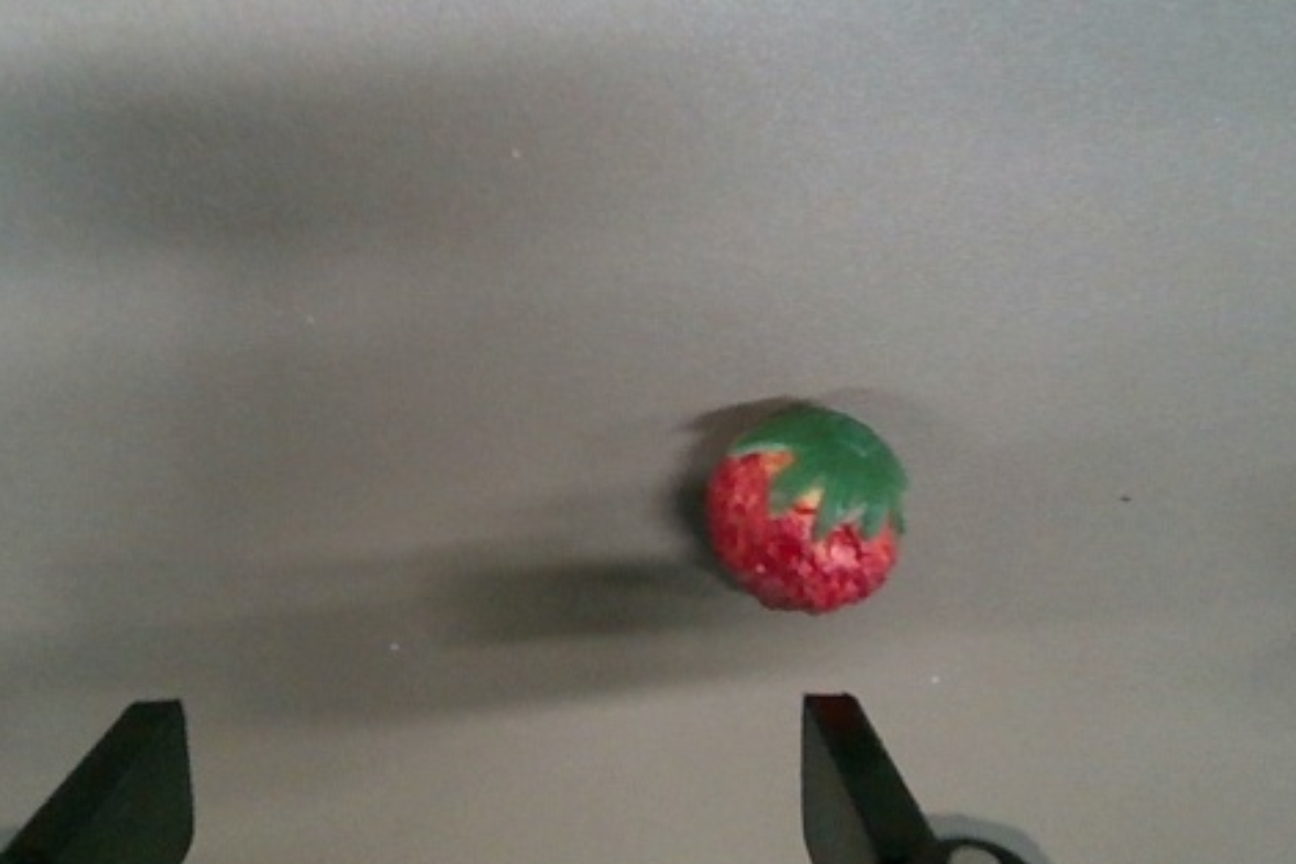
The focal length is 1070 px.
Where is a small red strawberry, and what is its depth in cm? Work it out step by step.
Position in the image: (810, 485)
Opposite edges: (799, 608), (812, 405)
Size in pixels = √((812 − 799)² + (608 − 405)²) = 203 px
Actual size ≈ 3.2 cm
Distance from the camera = focal length × actual size ÷ size in pixels = 1070 × 3.2 ÷ 203 = 16.9 cm
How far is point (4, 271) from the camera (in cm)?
16.9
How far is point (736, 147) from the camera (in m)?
0.166
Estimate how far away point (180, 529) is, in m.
0.186
